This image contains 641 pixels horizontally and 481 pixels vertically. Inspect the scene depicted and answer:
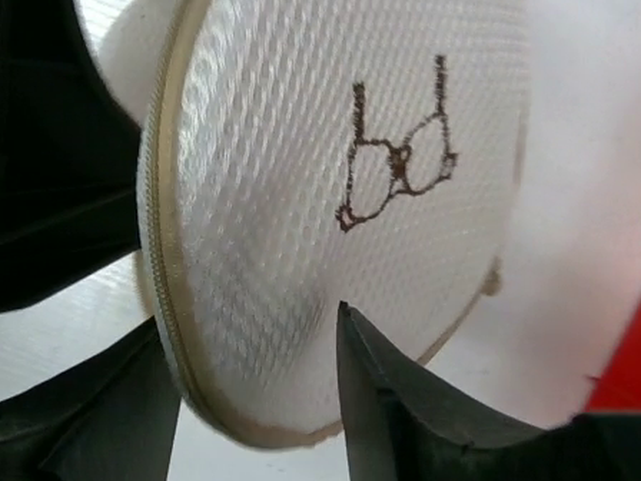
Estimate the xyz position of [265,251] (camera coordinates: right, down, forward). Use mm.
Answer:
(-13, 3, 134)

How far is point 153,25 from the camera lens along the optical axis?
0.949 ft

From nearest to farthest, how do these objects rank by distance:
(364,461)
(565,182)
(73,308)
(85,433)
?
(85,433) → (364,461) → (73,308) → (565,182)

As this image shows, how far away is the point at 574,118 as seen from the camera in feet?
1.084

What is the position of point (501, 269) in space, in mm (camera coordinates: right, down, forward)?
(105, 17, 337)

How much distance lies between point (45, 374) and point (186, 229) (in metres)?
0.246

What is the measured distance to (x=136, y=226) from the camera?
0.165 metres

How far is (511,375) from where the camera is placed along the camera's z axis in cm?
34.6

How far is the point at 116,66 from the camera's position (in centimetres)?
28.9

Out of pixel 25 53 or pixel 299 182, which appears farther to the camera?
pixel 299 182

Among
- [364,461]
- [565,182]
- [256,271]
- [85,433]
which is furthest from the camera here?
[565,182]

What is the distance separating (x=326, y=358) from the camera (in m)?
0.165

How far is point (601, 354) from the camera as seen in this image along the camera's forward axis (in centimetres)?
35.2

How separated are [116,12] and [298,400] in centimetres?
23.2

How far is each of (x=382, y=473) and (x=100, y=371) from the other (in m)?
0.049

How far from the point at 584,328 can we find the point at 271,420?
0.868 ft

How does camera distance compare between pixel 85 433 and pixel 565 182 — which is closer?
pixel 85 433

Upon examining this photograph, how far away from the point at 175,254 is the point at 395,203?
0.274ft

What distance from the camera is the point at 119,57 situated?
289 millimetres

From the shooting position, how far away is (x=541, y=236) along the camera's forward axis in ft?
1.106

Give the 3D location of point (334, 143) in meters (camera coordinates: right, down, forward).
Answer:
(0.003, -0.025, 0.148)

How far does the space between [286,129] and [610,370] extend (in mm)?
298

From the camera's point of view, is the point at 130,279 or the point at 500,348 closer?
the point at 130,279
